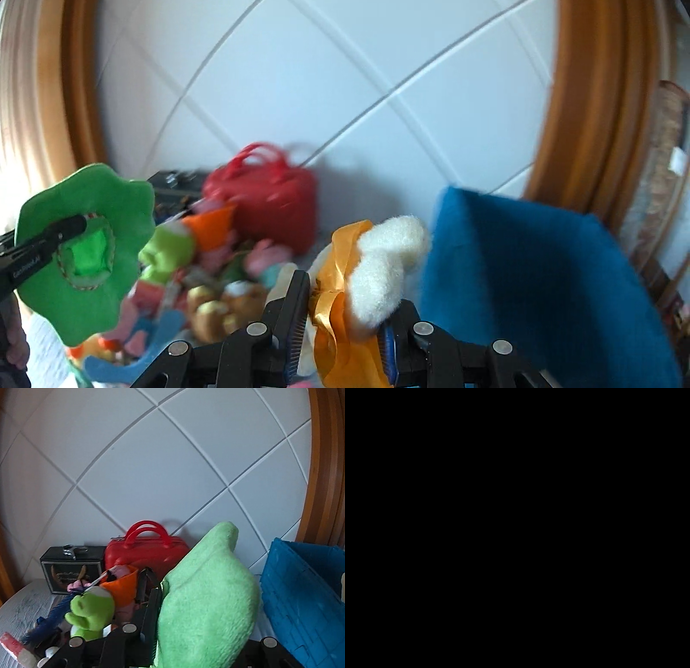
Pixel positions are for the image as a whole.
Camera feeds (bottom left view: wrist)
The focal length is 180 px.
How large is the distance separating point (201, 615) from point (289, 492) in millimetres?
865

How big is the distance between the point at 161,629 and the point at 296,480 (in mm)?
912

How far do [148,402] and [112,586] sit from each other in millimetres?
602

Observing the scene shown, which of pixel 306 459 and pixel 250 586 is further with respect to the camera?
pixel 306 459

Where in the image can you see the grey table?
(0, 643)

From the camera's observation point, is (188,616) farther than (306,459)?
No

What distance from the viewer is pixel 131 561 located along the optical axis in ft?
1.694

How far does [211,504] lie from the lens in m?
0.672

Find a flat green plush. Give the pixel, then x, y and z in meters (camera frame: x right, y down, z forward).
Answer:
(206, 614), at (0.014, 0.035, 0.065)

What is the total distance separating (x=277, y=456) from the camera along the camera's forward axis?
0.638 m

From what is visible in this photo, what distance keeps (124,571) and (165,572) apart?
137 mm

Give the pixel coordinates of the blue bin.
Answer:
[314, 614]

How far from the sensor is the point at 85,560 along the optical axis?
0.553m

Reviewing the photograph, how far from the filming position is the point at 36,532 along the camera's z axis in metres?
0.591

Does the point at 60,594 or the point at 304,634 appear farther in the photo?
the point at 60,594

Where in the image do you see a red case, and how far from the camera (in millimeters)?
[143,551], 542 millimeters

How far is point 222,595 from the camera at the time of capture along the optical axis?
0.067 meters

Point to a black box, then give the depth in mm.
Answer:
[72, 568], 553 mm

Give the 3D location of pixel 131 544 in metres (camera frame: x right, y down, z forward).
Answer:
(-0.130, 0.052, 0.554)

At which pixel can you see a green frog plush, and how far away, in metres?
(92, 611), 0.352 metres

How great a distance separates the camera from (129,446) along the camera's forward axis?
54.6 cm

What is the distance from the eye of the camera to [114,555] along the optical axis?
51.1cm

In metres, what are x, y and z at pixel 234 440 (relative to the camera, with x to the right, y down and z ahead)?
(0.240, -0.350, 0.596)
